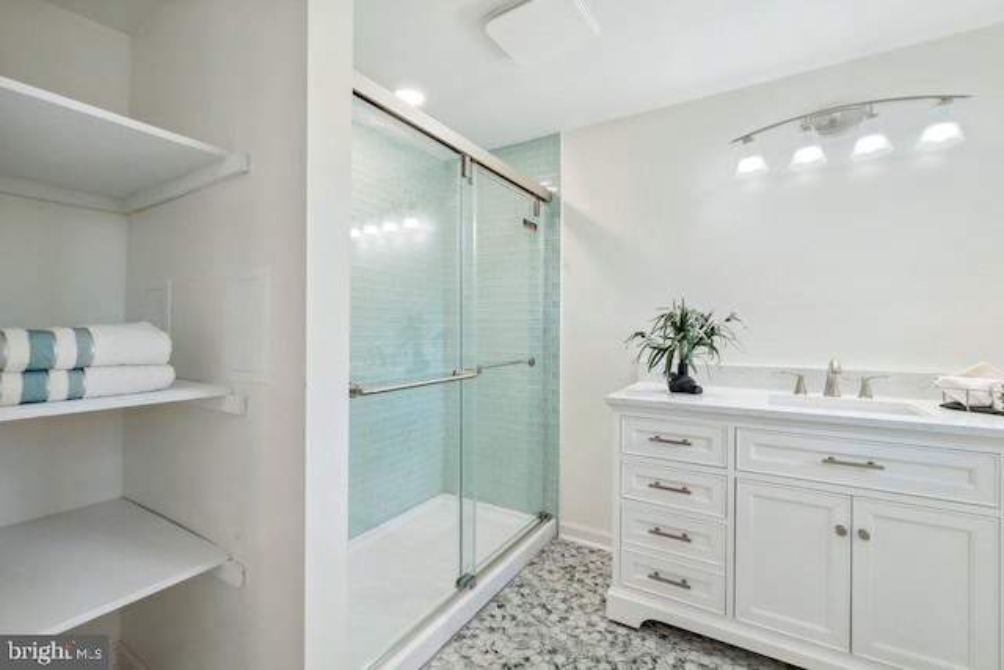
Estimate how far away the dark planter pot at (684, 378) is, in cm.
189.5
